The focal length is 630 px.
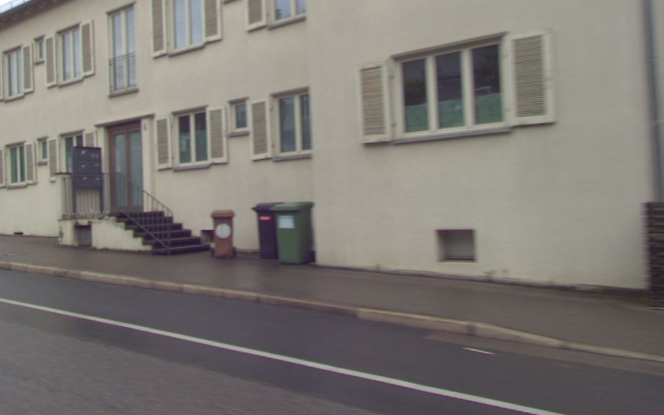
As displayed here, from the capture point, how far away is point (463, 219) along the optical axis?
9.30 meters

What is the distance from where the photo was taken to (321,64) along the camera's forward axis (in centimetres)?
1048

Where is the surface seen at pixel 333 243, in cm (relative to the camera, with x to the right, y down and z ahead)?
(0, 57, 1049)

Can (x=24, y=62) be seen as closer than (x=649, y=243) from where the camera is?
No

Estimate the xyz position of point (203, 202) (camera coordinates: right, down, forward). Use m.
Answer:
(-2.82, -0.10, 13.65)

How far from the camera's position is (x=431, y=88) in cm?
958

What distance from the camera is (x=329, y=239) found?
10537 mm

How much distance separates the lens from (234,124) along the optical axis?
1322 centimetres

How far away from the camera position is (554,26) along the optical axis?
8.61 m

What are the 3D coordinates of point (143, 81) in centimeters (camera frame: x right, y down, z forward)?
(-455, -295, 1465)

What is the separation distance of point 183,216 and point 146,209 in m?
1.15

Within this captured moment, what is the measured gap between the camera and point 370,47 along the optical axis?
394 inches

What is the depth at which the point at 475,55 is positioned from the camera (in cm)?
1114

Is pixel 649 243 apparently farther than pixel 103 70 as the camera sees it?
No

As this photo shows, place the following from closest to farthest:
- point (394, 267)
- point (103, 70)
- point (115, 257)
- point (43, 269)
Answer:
point (394, 267) → point (43, 269) → point (115, 257) → point (103, 70)

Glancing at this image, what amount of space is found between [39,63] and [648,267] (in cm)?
1593

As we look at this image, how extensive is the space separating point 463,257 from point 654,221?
108 inches

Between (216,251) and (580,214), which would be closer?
(580,214)

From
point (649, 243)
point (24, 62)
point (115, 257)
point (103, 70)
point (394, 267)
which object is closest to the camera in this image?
point (649, 243)

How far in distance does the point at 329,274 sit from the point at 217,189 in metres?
4.30

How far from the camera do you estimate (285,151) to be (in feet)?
41.6

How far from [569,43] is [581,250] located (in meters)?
2.56

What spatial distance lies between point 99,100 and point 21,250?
4.17 metres
